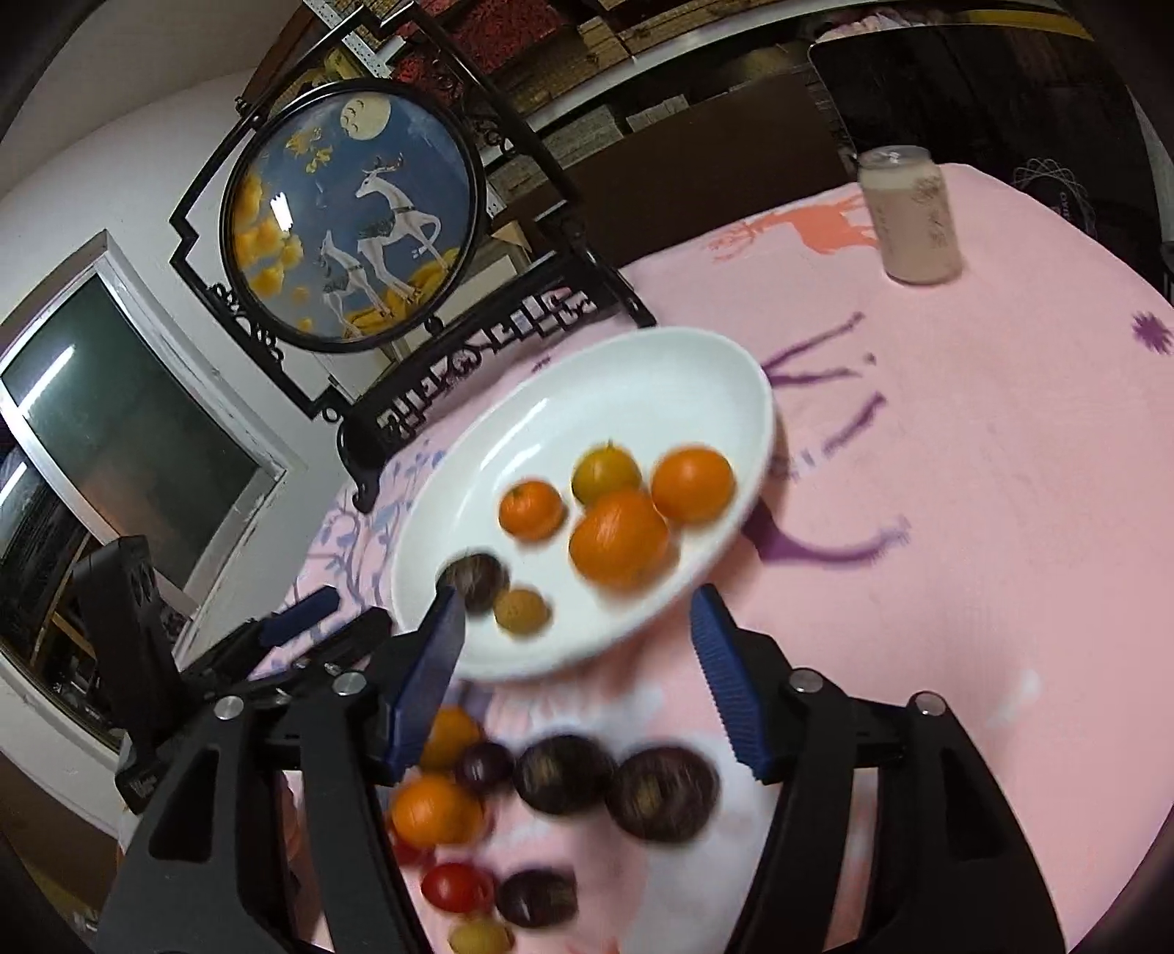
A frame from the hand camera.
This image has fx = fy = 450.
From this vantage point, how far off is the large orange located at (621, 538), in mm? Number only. 179
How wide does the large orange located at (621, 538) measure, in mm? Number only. 40
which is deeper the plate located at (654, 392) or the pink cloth plate
